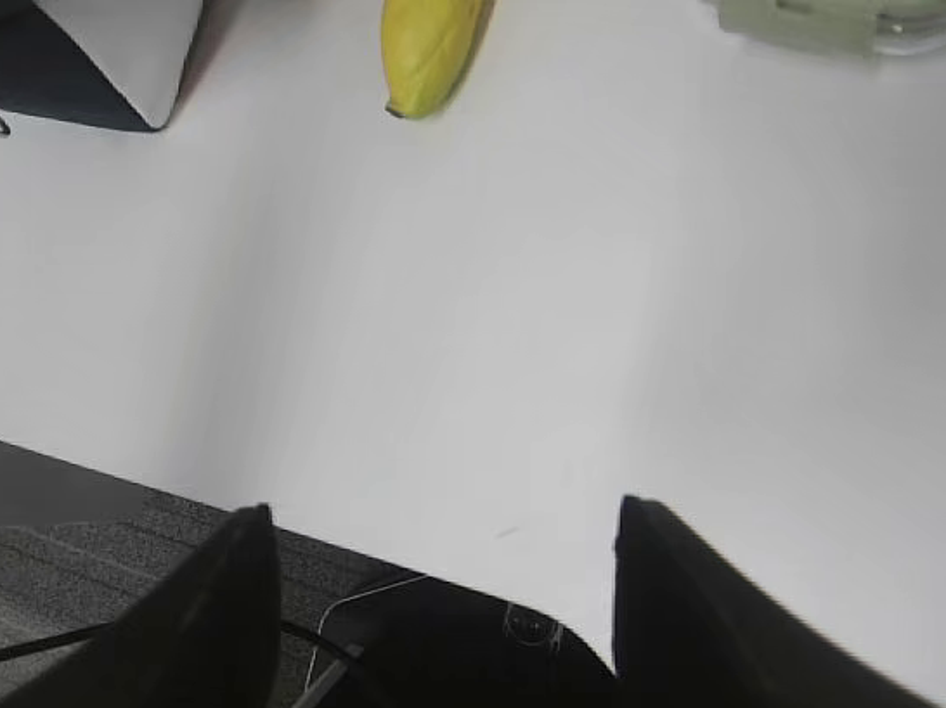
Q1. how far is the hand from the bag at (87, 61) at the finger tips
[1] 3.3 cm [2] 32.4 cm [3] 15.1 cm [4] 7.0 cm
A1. 2

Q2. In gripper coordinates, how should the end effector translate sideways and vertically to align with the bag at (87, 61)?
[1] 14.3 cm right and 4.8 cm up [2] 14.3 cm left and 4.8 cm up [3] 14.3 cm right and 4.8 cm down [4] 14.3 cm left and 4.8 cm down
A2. 2

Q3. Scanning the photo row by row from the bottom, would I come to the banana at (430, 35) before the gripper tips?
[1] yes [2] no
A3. 2

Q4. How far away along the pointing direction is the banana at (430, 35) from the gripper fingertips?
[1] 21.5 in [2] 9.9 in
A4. 2

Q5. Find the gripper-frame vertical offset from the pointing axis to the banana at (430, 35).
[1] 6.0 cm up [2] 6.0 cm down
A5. 1

